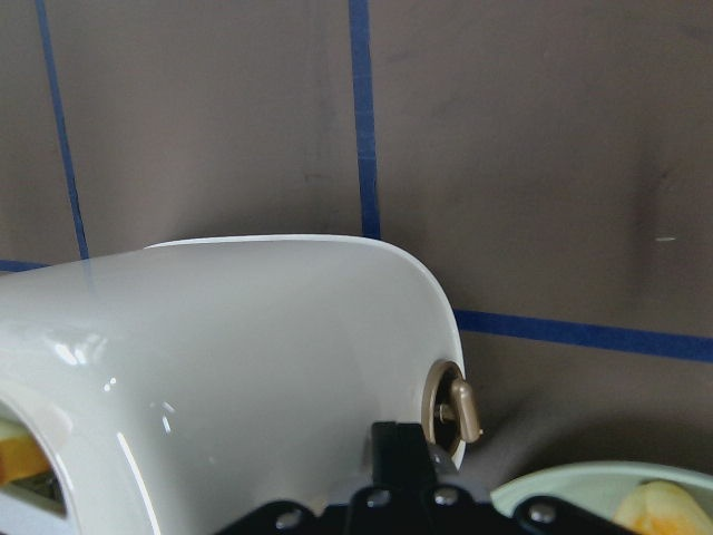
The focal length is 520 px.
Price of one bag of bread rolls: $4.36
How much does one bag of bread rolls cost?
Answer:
One bag of bread rolls costs $4.36.
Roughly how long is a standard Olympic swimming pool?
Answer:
50 metres.
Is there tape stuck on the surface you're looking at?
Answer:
Yes, there is.
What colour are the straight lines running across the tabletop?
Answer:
Blue.
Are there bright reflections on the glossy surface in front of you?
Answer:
Yes, several bright glints.
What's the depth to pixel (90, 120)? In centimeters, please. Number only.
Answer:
34.5
